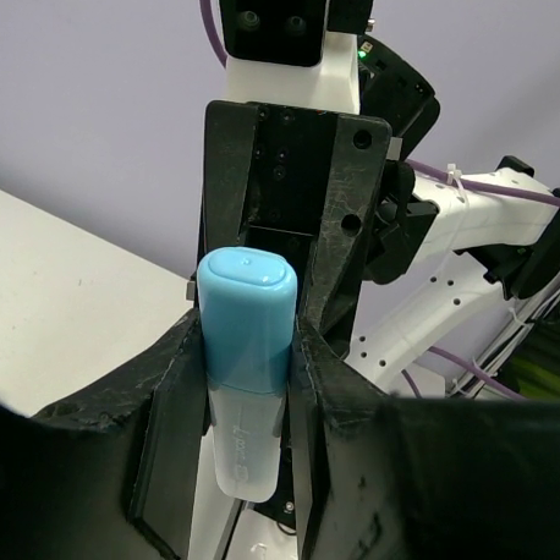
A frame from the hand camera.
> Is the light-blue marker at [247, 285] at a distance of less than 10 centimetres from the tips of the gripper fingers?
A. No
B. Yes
B. Yes
